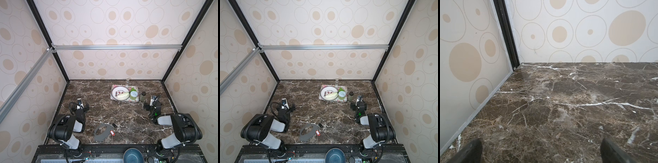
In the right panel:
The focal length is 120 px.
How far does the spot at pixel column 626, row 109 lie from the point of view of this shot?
About 0.265 m.
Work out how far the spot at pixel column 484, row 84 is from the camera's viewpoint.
Close to 0.385 m.
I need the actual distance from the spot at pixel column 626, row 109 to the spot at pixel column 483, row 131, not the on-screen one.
0.309 m
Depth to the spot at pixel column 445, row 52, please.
I'd say 0.266 m.
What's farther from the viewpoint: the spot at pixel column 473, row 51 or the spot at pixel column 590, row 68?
My answer is the spot at pixel column 590, row 68.
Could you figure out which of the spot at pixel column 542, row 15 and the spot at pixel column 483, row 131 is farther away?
Farther: the spot at pixel column 542, row 15
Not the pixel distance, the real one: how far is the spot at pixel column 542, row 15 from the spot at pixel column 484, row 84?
Just about 0.314 m.
